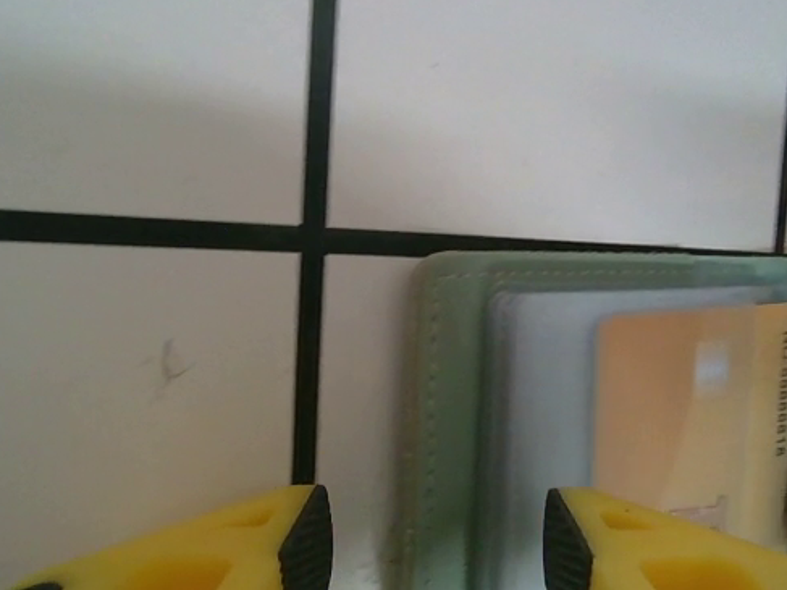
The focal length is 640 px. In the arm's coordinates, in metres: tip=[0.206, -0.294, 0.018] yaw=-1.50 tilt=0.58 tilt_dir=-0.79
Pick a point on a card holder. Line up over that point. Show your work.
Card holder: at (450, 442)
Where the gripper would land: (410, 491)
Offset right in the image ≈ 0.007 m
Offset up in the image ≈ 0.008 m
Image right, in the arm's axes = (cos(yaw), sin(yaw)) = (cos(-1.50), sin(-1.50)) = (0.071, -0.997)
Image up, in the arm's axes = (-sin(yaw), cos(yaw)) = (0.997, 0.071)
Move = offset right · image right + offset up · image up = 0.007 · (0.071, -0.997) + 0.008 · (0.997, 0.071) = (0.008, -0.006) m
Target = tip + move = (0.206, -0.294) + (0.008, -0.006) = (0.214, -0.300) m
Distance to move = √(0.008² + (-0.006)²) = 0.010 m
Lined up before moving (within 0.02 m)? 0.010 < 0.02, so yes
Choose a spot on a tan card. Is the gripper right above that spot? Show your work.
Tan card: at (687, 409)
Where the gripper would land: (410, 491)
Offset right in the image ≈ 0.049 m
Offset up in the image ≈ 0.010 m
Image right, in the arm's axes = (cos(yaw), sin(yaw)) = (cos(-1.50), sin(-1.50)) = (0.071, -0.997)
Image up, in the arm's axes = (-sin(yaw), cos(yaw)) = (0.997, 0.071)
Move = offset right · image right + offset up · image up = 0.049 · (0.071, -0.997) + 0.010 · (0.997, 0.071) = (0.013, -0.048) m
Target = tip + move = (0.206, -0.294) + (0.013, -0.048) = (0.219, -0.342) m
Distance to move = √(0.013² + (-0.048)²) = 0.050 m
Lined up (within 0.02 m)? 0.050 ≥ 0.02, so no
